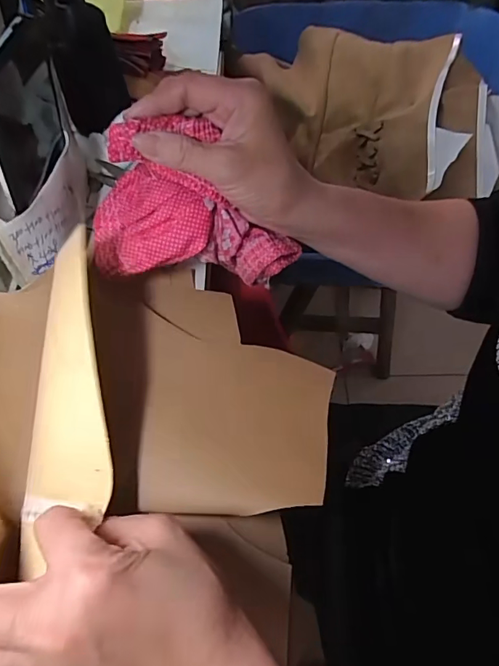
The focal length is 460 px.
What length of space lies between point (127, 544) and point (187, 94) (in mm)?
247

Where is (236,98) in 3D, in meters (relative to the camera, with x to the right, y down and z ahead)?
(-0.008, -0.135, 0.261)

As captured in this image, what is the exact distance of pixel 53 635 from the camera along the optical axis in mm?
174

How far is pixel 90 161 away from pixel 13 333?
0.673 ft

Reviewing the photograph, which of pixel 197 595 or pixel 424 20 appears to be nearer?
pixel 197 595

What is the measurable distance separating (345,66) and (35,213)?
0.463m

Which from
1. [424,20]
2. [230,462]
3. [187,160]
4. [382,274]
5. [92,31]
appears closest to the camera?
[187,160]

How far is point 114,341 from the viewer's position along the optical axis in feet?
1.053

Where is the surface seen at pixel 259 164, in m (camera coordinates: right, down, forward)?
(0.005, -0.099, 0.267)

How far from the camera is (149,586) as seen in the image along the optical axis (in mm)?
193

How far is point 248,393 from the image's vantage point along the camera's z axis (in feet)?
1.110

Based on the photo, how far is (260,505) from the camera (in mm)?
269

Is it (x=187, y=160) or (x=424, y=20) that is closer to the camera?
(x=187, y=160)

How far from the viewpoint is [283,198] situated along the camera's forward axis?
28.1cm

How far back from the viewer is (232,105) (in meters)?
0.263

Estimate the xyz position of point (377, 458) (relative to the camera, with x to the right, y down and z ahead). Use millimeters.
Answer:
(110, 108, 397)

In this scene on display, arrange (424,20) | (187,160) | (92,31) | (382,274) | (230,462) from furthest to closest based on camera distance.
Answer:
(424,20)
(92,31)
(382,274)
(230,462)
(187,160)

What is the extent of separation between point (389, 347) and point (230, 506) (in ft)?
3.184

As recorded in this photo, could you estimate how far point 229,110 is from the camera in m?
0.265

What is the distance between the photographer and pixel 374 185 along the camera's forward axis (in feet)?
1.825

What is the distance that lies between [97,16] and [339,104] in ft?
0.996

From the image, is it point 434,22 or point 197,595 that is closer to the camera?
point 197,595
